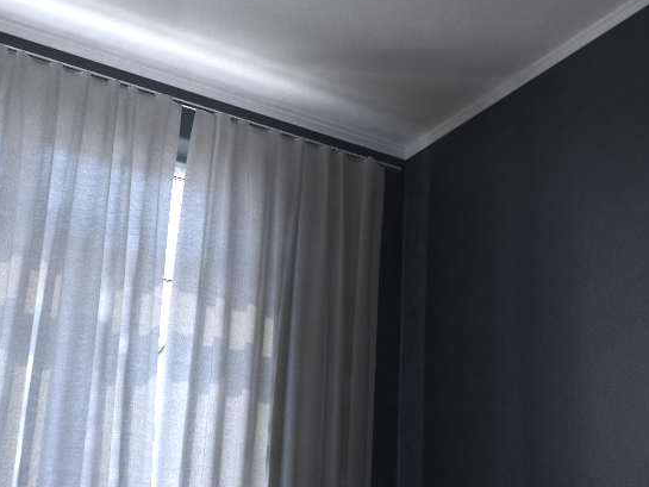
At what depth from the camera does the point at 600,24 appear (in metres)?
4.05

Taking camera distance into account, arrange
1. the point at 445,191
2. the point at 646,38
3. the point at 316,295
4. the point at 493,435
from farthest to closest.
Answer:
the point at 445,191 > the point at 316,295 > the point at 493,435 > the point at 646,38

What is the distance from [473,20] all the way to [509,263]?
973 millimetres

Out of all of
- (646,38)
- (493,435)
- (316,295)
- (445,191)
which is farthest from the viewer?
(445,191)

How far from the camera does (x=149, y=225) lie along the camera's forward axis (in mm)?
4137

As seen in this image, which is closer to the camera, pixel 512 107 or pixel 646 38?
pixel 646 38

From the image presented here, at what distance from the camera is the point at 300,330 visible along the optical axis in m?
4.39

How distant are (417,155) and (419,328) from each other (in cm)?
88

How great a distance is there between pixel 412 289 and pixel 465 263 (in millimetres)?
402

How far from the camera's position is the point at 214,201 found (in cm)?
431

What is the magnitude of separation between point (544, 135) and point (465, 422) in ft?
3.98

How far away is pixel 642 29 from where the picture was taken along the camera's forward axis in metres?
3.85

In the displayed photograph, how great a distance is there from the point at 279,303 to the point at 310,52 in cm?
104

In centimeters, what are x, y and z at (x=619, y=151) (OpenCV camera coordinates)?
(108, -34, 381)

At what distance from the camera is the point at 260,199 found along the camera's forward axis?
4.48m

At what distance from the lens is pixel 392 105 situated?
4786mm

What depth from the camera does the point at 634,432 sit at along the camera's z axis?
3424 millimetres

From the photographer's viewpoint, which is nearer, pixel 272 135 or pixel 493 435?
pixel 493 435

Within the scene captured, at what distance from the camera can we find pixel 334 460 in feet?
13.8

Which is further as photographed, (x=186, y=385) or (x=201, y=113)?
(x=201, y=113)

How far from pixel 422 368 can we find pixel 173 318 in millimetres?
1162

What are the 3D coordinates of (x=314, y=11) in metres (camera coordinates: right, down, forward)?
(-0.03, -0.90, 4.13)

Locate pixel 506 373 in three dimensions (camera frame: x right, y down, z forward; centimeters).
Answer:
(72, 51, 410)
